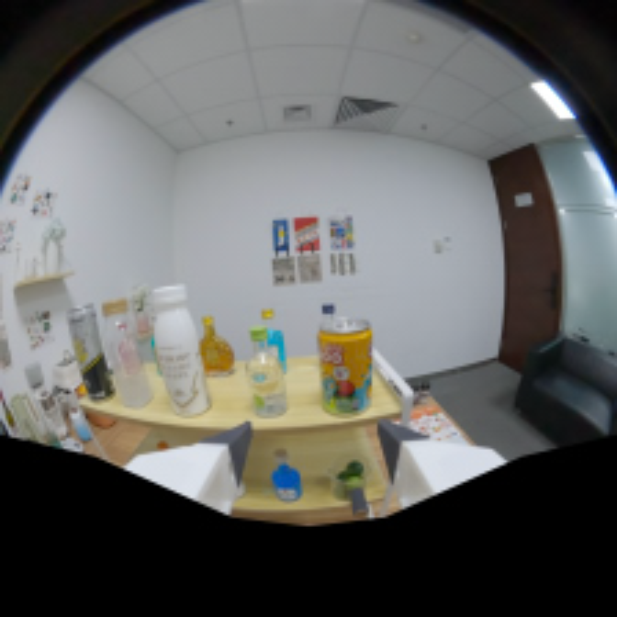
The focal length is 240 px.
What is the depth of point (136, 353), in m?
0.244
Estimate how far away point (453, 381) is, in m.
2.139
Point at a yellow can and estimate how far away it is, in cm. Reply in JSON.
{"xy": [345, 364], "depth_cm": 21.8}
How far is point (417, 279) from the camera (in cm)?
208.8
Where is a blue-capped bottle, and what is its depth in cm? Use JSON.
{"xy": [285, 480], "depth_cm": 26.3}
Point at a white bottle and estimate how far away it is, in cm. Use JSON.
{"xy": [180, 353], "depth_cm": 22.4}
